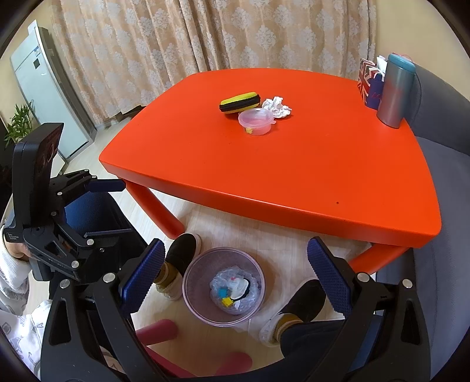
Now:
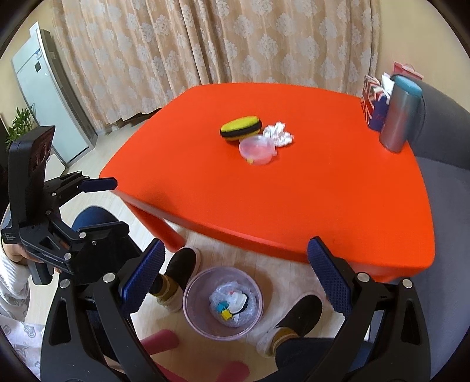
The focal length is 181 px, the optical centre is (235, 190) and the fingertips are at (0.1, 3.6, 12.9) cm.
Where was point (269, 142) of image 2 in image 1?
[268, 114]
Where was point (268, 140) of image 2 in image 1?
[266, 112]
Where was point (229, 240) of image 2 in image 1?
[230, 206]
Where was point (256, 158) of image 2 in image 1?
[255, 127]
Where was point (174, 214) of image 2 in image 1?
[172, 183]
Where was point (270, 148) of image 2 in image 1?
[268, 119]
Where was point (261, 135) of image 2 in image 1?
[260, 108]
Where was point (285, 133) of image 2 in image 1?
[283, 106]
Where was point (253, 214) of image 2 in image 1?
[253, 177]
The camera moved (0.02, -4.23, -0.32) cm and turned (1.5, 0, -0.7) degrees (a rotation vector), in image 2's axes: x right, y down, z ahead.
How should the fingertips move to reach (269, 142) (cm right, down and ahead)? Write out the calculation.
Match in image 1: (268, 114)
Lens distortion: too large to triangulate
Depth ≈ 29.9 cm
Right of the camera ≈ 5.9 cm
Down from the camera ≈ -8.2 cm
From the fingertips = (right, down, depth) - fingertips = (5.9, -8.2, 29.9) - (0.1, 3.6, 12.9) = (5.8, -11.8, 17.0) cm
Would the fingertips close on that exact spot? no
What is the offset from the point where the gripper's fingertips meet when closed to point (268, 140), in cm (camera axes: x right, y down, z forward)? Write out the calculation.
Match in image 1: (266, 112)
Lens distortion: too large to triangulate
Depth ≈ 30.4 cm
Right of the camera ≈ 5.7 cm
Down from the camera ≈ -8.7 cm
From the fingertips = (right, down, depth) - fingertips = (5.7, -8.7, 30.4) - (0.1, 3.6, 12.9) = (5.6, -12.3, 17.5) cm
Would the fingertips close on that exact spot? no
